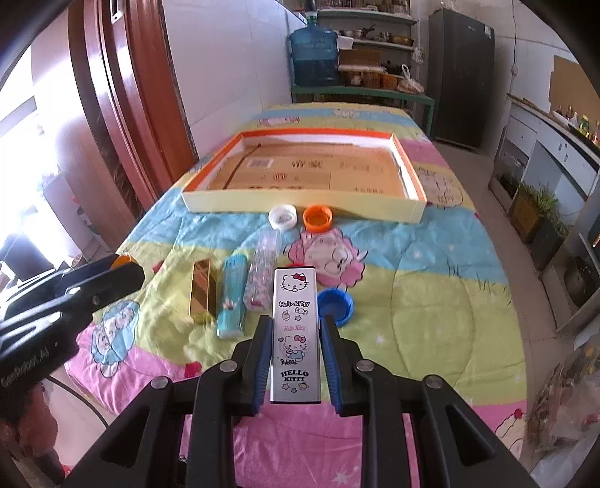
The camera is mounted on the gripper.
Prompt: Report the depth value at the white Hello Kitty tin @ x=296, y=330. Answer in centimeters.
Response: 11.5

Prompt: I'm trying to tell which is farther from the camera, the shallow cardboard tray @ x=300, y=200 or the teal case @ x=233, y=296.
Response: shallow cardboard tray

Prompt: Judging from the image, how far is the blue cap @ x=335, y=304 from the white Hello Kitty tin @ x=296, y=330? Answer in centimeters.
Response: 7.4

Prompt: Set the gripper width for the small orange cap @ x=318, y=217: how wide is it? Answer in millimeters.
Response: 33

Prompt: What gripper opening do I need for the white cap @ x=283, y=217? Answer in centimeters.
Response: 3.3

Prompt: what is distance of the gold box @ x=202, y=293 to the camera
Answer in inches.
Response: 7.4

